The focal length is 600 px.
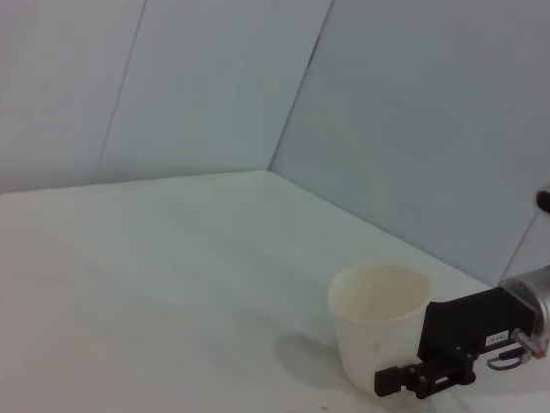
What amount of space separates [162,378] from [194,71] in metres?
0.433

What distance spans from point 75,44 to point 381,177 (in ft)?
1.698

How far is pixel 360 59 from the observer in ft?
3.020

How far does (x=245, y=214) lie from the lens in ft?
2.431

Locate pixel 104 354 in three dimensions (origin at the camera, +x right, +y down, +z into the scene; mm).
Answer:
(-108, 94, 377)

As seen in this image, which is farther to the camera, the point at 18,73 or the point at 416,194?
the point at 416,194

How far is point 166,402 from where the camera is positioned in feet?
1.176

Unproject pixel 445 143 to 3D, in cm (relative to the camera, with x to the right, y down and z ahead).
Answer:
(24.3, -9.0, 87.4)

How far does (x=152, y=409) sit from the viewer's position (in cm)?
34.8

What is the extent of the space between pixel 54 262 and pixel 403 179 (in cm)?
58.5

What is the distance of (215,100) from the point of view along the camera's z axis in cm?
77.8

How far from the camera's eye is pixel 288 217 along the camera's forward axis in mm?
799

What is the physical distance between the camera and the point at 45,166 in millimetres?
583

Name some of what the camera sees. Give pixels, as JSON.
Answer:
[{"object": "paper cup", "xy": [378, 317]}]

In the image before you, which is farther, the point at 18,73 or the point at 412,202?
the point at 412,202

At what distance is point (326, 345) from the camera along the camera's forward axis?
20.03 inches

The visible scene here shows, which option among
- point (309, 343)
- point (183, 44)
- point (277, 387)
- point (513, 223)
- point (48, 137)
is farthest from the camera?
point (513, 223)

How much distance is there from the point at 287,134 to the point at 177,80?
1.052 feet
